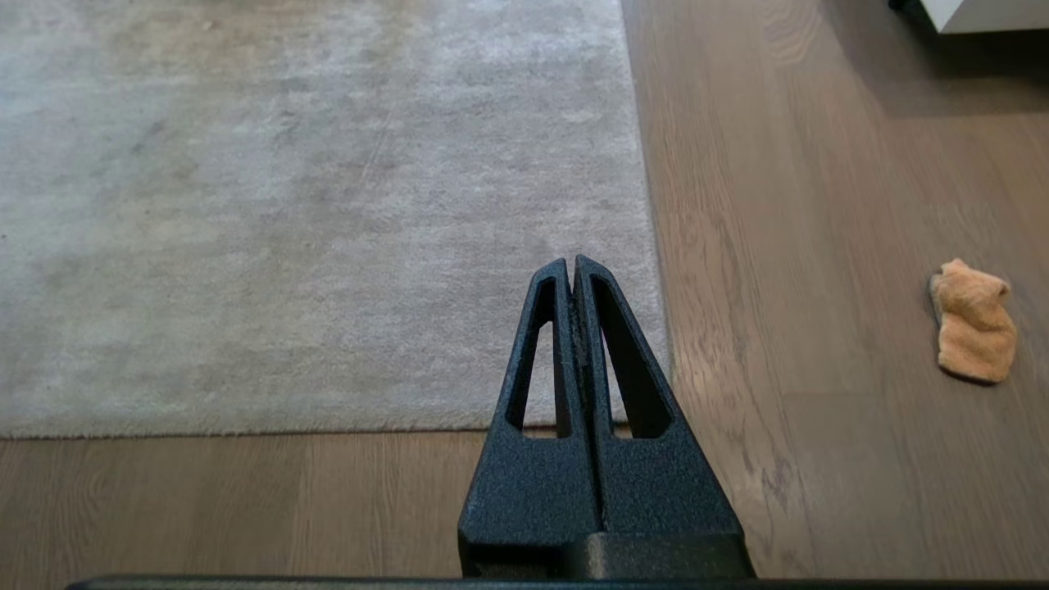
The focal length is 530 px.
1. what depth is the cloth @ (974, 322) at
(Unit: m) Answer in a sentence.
Along the camera's viewing axis, the cloth @ (974, 322) is 0.694 m out.
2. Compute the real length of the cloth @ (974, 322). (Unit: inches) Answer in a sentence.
Judging from the image, the cloth @ (974, 322) is about 6.2 in long.
